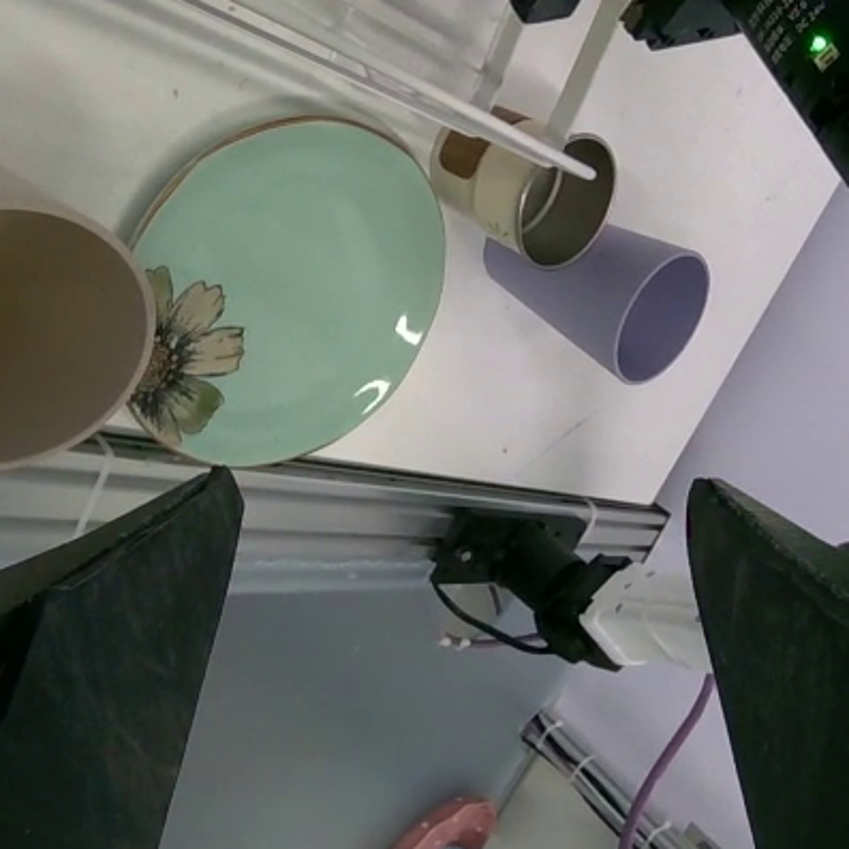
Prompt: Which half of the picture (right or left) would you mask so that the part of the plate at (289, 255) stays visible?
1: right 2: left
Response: 1

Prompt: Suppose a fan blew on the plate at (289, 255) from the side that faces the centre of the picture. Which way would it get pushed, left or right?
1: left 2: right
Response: 1

